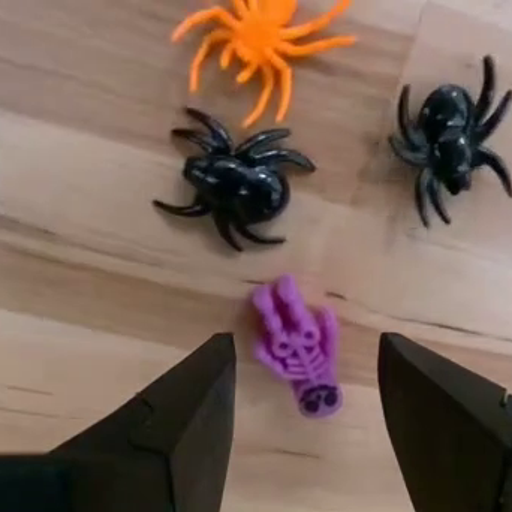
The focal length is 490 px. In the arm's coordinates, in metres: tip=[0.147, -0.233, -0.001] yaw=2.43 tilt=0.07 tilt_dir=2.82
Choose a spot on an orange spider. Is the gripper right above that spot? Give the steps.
Orange spider: pixel (259, 41)
Going straight down, the gripper lands at: (312, 343)
Offset right in the image ≈ -0.012 m
Offset up in the image ≈ 0.063 m
Image right, in the arm's axes = (cos(yaw), sin(yaw)) = (cos(2.43), sin(2.43)) = (-0.757, 0.653)
Image up, in the arm's axes = (-sin(yaw), cos(yaw)) = (-0.653, -0.757)
Move = offset right × image right + offset up × image up = -0.012 × (-0.757, 0.653) + 0.063 × (-0.653, -0.757) = (-0.032, -0.056) m
Goal = tip + move = (0.147, -0.233) + (-0.032, -0.056) = (0.115, -0.289) m
Length of the move = √((-0.032)² + (-0.056)²) = 0.064 m
Lined up (within 0.02 m)? 0.064 ≥ 0.02, so no
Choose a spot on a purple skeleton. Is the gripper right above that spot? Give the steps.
Purple skeleton: pixel (297, 348)
Going straight down, the gripper lands at: (312, 343)
Offset right in the image ≈ -0.004 m
Offset up in the image ≈ 0.000 m
Image right, in the arm's axes = (cos(yaw), sin(yaw)) = (cos(2.43), sin(2.43)) = (-0.757, 0.653)
Image up, in the arm's axes = (-sin(yaw), cos(yaw)) = (-0.653, -0.757)
Move = offset right × image right + offset up × image up = -0.004 × (-0.757, 0.653) + 0.000 × (-0.653, -0.757) = (0.003, -0.003) m
Goal = tip + move = (0.147, -0.233) + (0.003, -0.003) = (0.150, -0.236) m
Length of the move = √(0.003² + (-0.003)²) = 0.004 m
Lined up (within 0.02 m)? 0.004 < 0.02, so yes
